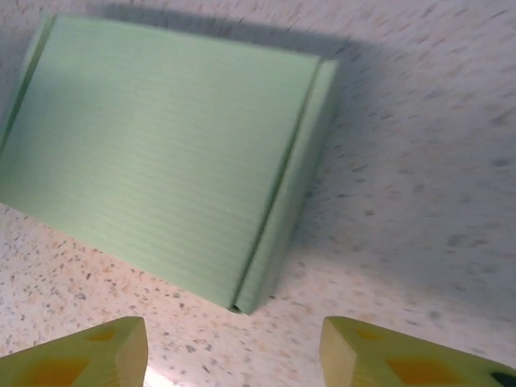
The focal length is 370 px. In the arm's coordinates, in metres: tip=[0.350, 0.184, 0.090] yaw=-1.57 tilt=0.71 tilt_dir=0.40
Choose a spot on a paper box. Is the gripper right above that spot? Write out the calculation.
Paper box: pixel (161, 146)
Where the gripper would land: (291, 303)
Gap right in the picture ~ -0.045 m
Gap up in the picture ~ 0.066 m
Picture right, in the arm's axes = (cos(yaw), sin(yaw)) = (cos(-1.57), sin(-1.57)) = (0.001, -1.000)
Picture up, in the arm's axes = (-sin(yaw), cos(yaw)) = (1.000, 0.001)
Move = gap right * picture right + gap up * picture up = -0.045 * (0.001, -1.000) + 0.066 * (1.000, 0.001) = (0.066, 0.045) m
Target = tip + move = (0.350, 0.184) + (0.066, 0.045) = (0.416, 0.229) m
Length of the move = sqrt(0.066**2 + 0.045**2) = 0.080 m
Lined up (within 0.02 m)? 0.080 >= 0.02, so no
